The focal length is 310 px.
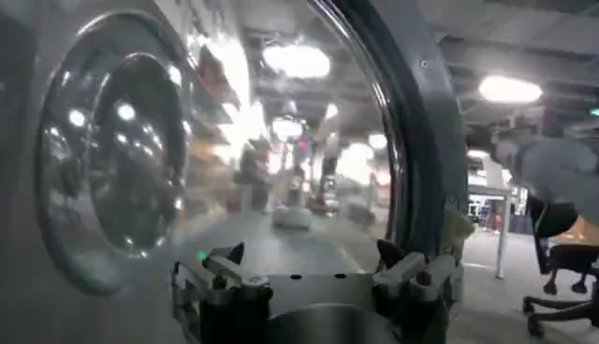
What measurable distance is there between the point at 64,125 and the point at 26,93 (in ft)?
0.242

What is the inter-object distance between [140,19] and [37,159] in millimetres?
321

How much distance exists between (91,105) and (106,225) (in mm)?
226

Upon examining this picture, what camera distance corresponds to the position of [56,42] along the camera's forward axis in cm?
40.6

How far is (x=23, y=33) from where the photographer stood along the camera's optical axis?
36.1 centimetres

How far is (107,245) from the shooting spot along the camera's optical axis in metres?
0.579

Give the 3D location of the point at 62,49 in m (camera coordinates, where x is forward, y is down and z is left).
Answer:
(0.416, -0.168, 0.319)

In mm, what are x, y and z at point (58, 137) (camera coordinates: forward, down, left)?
(437, -49, 341)

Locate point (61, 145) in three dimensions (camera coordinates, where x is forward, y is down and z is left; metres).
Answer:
(0.445, -0.039, 0.343)

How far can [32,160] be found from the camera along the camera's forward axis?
40.1cm

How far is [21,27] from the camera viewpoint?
1.173ft

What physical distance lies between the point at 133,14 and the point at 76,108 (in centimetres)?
21.2

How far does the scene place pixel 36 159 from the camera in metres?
0.407

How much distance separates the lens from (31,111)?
1.271 feet

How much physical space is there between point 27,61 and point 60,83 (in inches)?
2.12

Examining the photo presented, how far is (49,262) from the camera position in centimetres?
45.2

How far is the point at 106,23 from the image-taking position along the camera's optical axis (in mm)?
489
